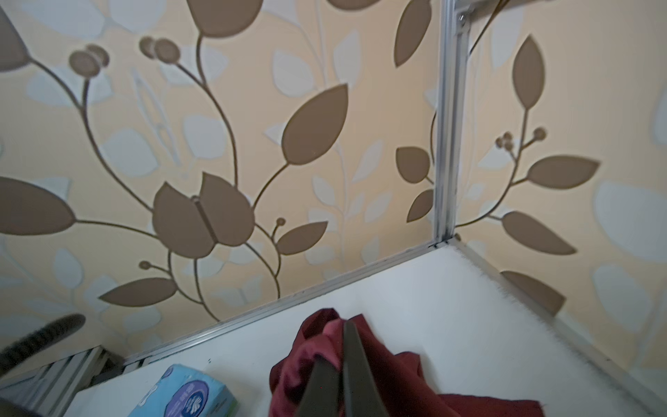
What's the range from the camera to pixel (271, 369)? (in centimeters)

34.8

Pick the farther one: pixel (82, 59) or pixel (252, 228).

pixel (252, 228)

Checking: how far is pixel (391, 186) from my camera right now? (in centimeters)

49.3

